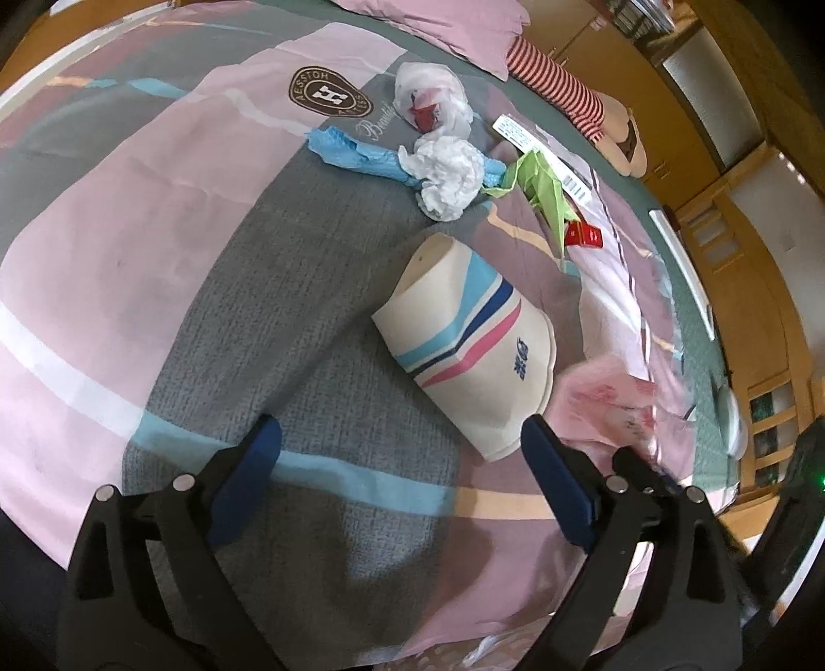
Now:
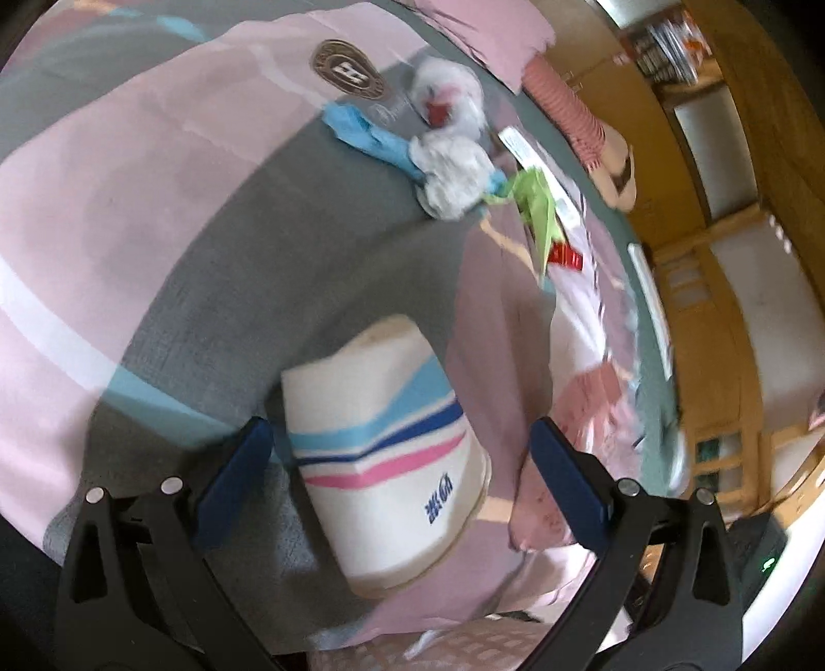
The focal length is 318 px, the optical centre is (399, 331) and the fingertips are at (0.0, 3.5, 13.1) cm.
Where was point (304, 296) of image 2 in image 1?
[313, 320]
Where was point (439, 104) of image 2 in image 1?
[423, 108]
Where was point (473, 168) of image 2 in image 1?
[463, 164]
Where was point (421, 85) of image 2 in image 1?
[402, 93]
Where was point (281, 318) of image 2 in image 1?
[291, 343]
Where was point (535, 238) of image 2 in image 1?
[548, 222]
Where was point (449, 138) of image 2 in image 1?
[436, 140]
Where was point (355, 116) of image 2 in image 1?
[339, 138]
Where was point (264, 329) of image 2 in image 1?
[277, 357]
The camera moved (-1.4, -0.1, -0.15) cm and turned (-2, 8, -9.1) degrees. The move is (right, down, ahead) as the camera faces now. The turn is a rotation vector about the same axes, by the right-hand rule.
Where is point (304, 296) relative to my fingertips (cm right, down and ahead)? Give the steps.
In image 1: (313, 320)
Lens distortion: small
Without the rotation = (313, 320) rotated by (2, -8, 9.1) degrees = (267, 290)
Parallax in x = 267 - 304 = -37 px
Pixels from centre = 267 - 399 = -132 px
Depth = (focal length · move right - pixels from centre · move ahead) / parallax = (318 · (-1.4) - (-132) · (-0.15)) / (-37) = (-445.2 - 19.8) / (-37) = -465 / (-37) = 12.6 cm
Right of the camera ≈ -3.9 cm
Down from the camera ≈ -1.5 cm
Offset = (right, down, depth) - fingertips = (-3.9, -1.5, 12.6) - (0.0, 3.5, 13.1) = (-3.9, -5.0, -0.5) cm
Between the fingers? no
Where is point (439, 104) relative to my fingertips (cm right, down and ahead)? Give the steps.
In image 1: (423, 108)
Lens distortion: too large to triangulate
Depth by eye ≈ 22.0 cm
Right of the camera ≈ 3.4 cm
Down from the camera ≈ -19.5 cm
Offset = (right, down, depth) - fingertips = (3.4, -19.5, 22.0) - (0.0, 3.5, 13.1) = (3.4, -23.0, 8.9) cm
Between the fingers? no
